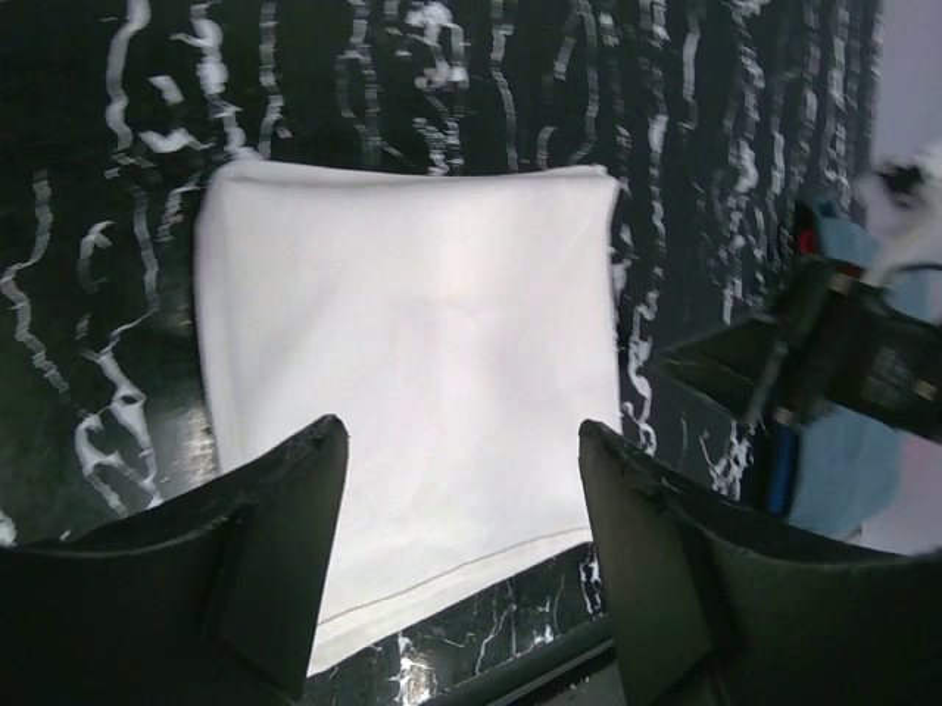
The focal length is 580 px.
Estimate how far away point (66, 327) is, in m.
0.218
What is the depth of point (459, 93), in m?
0.311
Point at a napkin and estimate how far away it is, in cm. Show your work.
Position in the image: (412, 324)
Edge pixels: (405, 175), (411, 623)
Size in pixels = sqrt((411 - 405)^2 + (623 - 175)^2) = 448 px
True size ≈ 24.8 cm
Distance from the camera = focal length * true size / size in pixels = 580 * 24.8 / 448 = 32.1 cm
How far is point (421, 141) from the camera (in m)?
0.300
